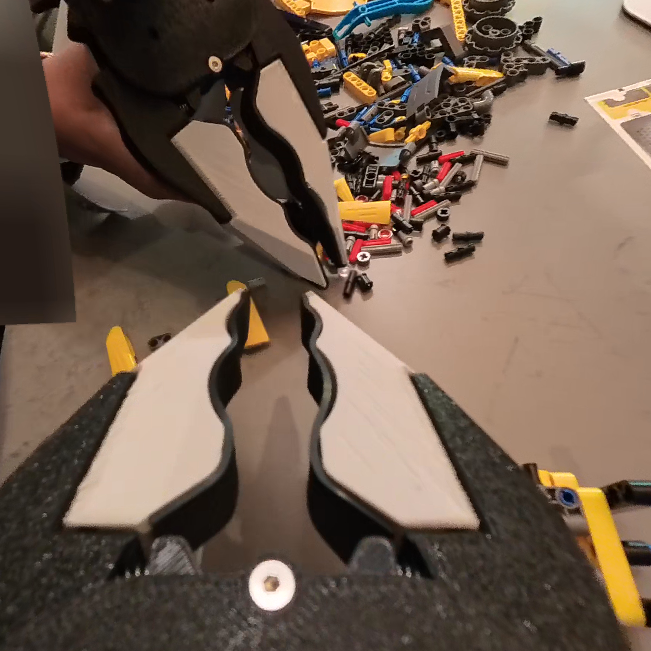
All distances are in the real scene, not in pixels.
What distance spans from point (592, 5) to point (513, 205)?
0.751 feet

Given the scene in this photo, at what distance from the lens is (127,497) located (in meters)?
0.063

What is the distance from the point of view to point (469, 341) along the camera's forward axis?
20.6 centimetres

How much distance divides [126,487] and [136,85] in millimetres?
151

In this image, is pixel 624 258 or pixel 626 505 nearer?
pixel 626 505

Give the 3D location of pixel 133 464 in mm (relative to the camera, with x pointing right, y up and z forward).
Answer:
(-36, -26, 68)

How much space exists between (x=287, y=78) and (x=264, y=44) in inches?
0.65

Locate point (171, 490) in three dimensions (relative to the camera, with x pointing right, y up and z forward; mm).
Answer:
(-27, -28, 65)

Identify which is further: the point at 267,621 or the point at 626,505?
the point at 626,505

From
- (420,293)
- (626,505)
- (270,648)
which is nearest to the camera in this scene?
(270,648)

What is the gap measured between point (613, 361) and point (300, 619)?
199mm

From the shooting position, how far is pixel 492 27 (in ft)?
1.078

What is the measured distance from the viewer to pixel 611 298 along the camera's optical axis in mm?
212

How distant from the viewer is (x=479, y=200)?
0.253 m

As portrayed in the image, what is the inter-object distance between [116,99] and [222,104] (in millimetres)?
60

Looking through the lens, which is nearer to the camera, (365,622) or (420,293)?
(365,622)

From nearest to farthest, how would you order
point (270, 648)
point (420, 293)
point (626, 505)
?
point (270, 648)
point (626, 505)
point (420, 293)

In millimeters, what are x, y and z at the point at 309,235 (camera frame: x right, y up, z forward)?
(-11, 50, 226)

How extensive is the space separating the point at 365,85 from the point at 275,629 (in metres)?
0.345

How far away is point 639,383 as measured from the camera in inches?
7.49

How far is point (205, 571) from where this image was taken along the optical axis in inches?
6.29

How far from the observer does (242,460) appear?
182mm

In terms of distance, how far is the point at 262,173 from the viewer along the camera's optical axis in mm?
224
